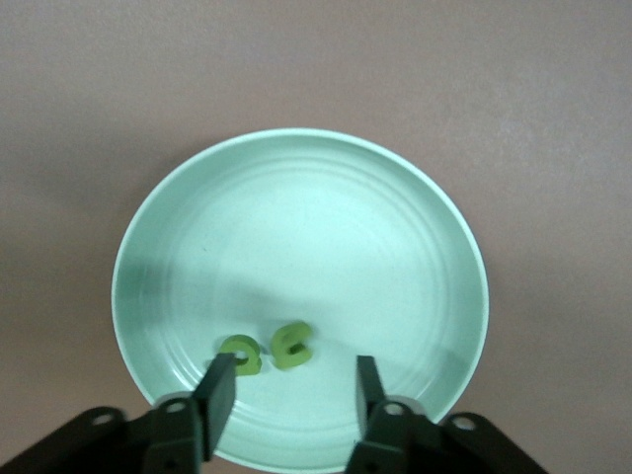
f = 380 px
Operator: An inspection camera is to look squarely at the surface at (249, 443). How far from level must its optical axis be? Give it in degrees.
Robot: 38
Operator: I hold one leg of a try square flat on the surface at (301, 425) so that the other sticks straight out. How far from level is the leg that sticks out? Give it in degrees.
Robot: 71
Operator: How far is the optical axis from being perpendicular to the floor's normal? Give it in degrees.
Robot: 77
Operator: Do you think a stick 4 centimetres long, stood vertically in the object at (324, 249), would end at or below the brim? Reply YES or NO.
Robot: NO
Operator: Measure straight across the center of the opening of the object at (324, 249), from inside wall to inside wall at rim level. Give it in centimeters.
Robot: 18
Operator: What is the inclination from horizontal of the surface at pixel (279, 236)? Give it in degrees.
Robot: 3
